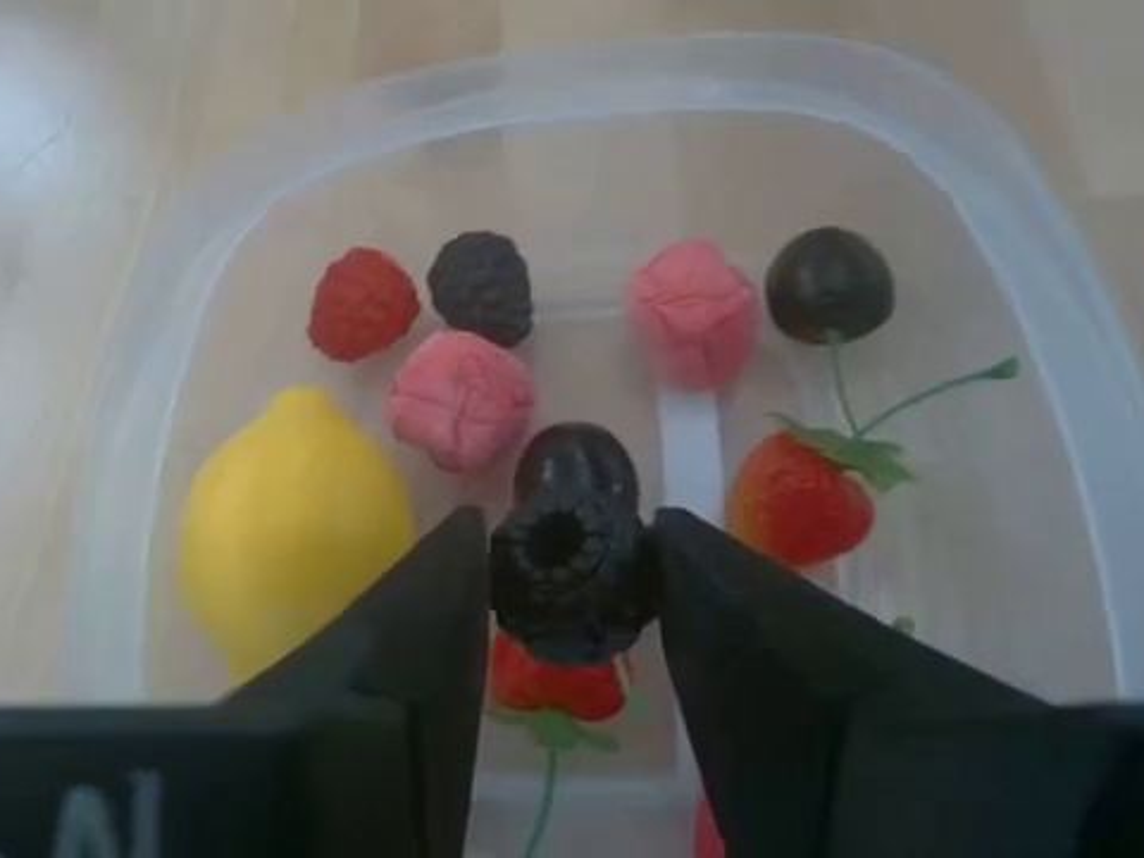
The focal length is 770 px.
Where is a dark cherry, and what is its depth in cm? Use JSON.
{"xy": [830, 284], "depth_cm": 15.9}
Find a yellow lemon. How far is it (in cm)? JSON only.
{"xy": [294, 525], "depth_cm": 13.7}
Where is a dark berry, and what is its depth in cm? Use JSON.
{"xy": [573, 537], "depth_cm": 10.1}
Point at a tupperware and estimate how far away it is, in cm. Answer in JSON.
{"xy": [1068, 313], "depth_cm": 17.6}
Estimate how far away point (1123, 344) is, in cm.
17.1
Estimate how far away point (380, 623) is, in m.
0.070
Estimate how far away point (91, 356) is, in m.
0.213
